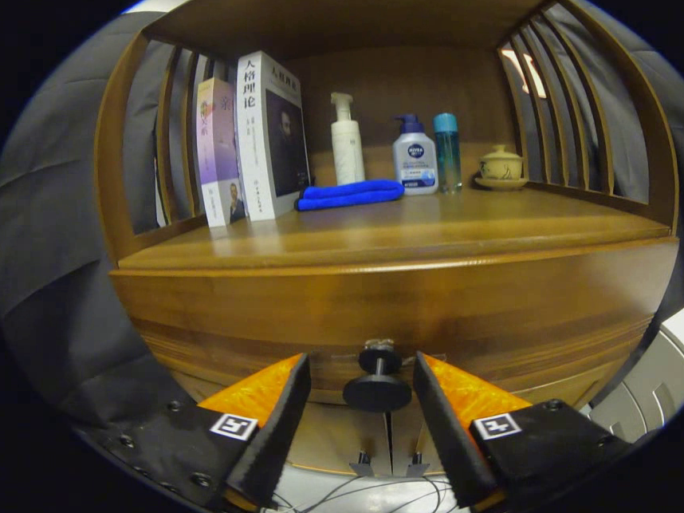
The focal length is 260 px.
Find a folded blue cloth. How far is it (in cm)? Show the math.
Location: (351, 194)
Edge pixels: (298, 200), (404, 188)
Size in the image = sqrt((404 - 298)^2 + (200 - 188)^2) = 107 px
Physical size: about 13.2 cm
Distance = focal length * physical size / size in the image = 260 * 13.2 / 107 = 32.1 cm
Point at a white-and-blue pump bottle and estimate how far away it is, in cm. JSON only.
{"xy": [414, 156], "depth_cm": 32.7}
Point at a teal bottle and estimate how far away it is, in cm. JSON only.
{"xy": [446, 151], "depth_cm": 33.7}
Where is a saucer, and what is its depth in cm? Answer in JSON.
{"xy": [501, 183], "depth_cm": 34.2}
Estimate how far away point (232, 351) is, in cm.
16.7
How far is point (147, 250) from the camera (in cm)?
20.4
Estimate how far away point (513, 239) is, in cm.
13.4
